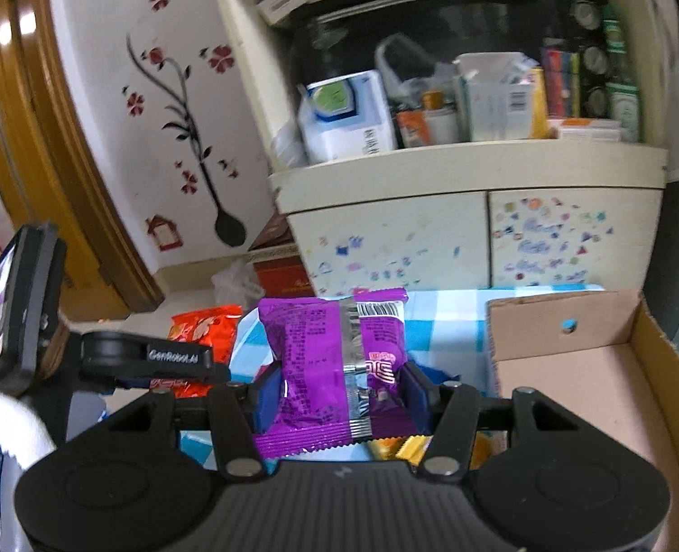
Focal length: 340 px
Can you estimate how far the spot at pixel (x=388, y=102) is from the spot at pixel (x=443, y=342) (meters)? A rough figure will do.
around 0.32 m
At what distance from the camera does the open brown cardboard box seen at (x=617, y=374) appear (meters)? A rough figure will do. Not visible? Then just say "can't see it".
around 0.25 m
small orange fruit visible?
no
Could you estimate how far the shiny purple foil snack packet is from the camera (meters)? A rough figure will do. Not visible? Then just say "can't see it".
around 0.13 m
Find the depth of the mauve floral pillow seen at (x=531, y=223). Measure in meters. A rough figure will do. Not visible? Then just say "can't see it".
can't see it
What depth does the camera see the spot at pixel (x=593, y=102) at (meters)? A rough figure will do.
around 0.31 m
